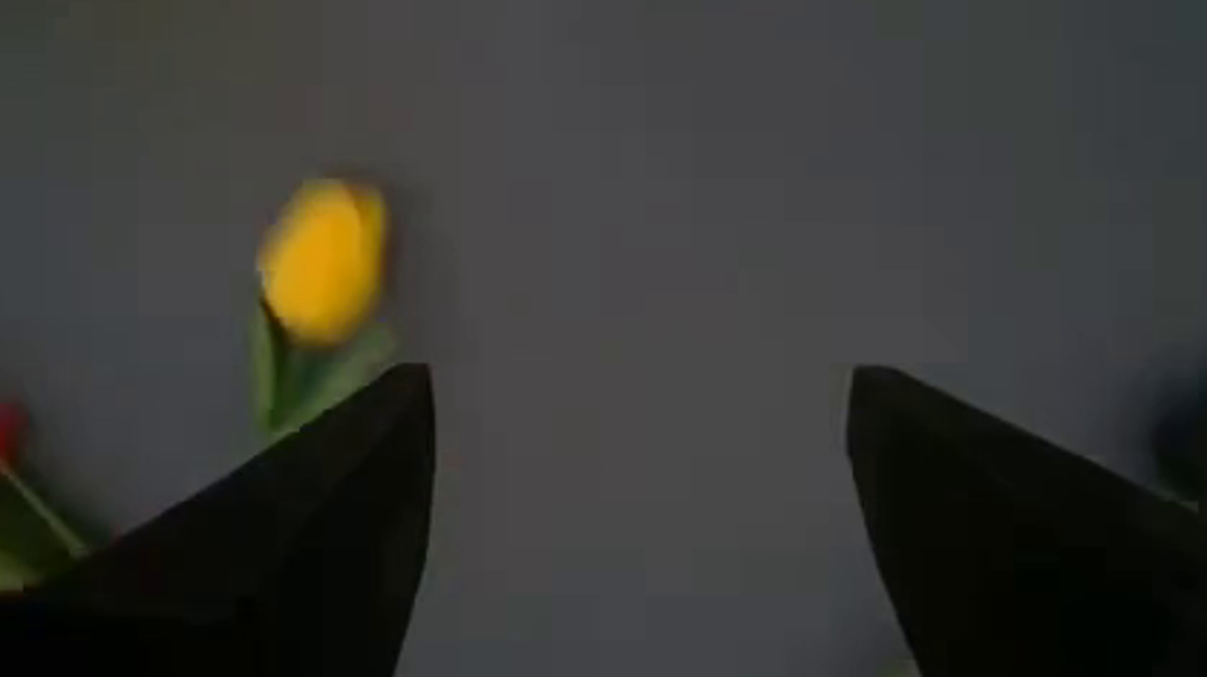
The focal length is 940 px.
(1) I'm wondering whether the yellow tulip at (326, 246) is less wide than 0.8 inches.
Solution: Nope
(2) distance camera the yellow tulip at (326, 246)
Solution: It's about 10.6 inches away.
